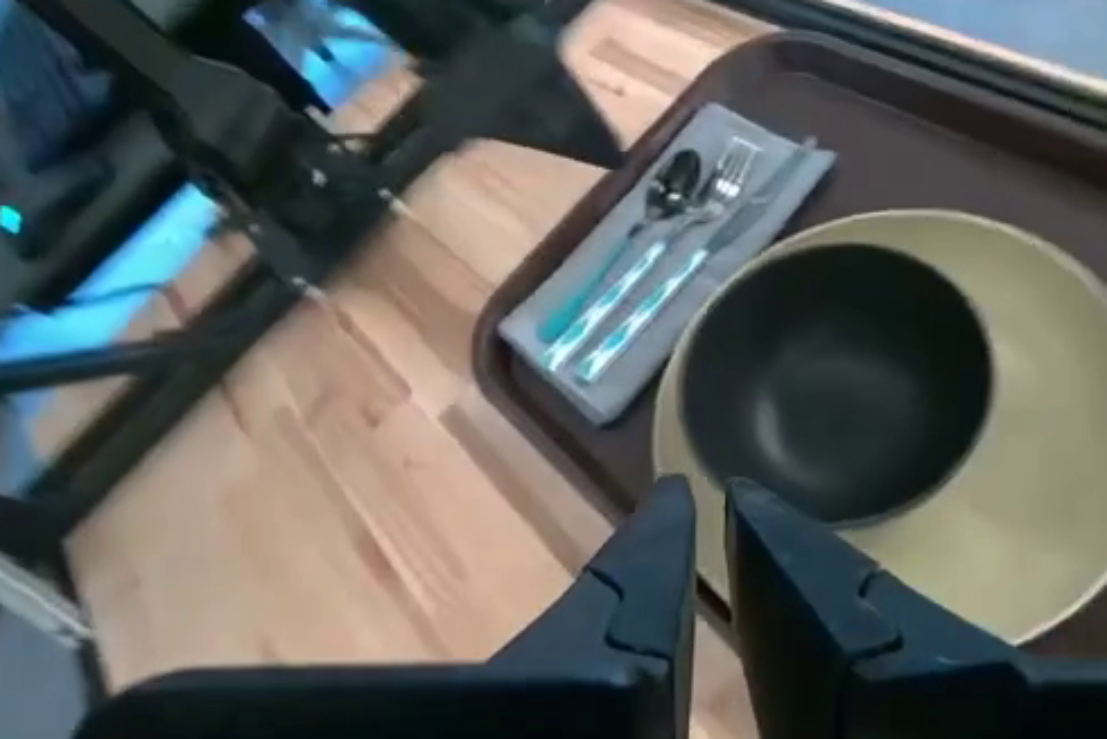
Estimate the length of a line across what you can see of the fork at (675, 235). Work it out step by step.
True size ≈ 21.1 cm
Endpoints: (557, 369), (755, 146)
Size in the image = sqrt((755 - 557)^2 + (369 - 146)^2) = 298 px
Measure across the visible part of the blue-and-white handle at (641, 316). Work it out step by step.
True size ≈ 12.1 cm
Endpoints: (580, 378), (706, 252)
Size in the image = sqrt((706 - 580)^2 + (378 - 252)^2) = 178 px
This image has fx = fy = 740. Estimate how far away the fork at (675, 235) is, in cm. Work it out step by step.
Distance = focal length * true size / size in the image = 740 * 21.1 / 298 = 52.4 cm
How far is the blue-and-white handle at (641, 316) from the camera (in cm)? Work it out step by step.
Distance = focal length * true size / size in the image = 740 * 12.1 / 178 = 50.3 cm
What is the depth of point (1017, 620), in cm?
33.8
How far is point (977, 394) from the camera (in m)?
0.341
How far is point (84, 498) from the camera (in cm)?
64.8
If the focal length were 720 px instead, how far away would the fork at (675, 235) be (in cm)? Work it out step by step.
Distance = focal length * true size / size in the image = 720 * 21.1 / 298 = 51.0 cm
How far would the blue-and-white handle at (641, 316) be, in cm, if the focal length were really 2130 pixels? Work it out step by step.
Distance = focal length * true size / size in the image = 2130 * 12.1 / 178 = 144.8 cm
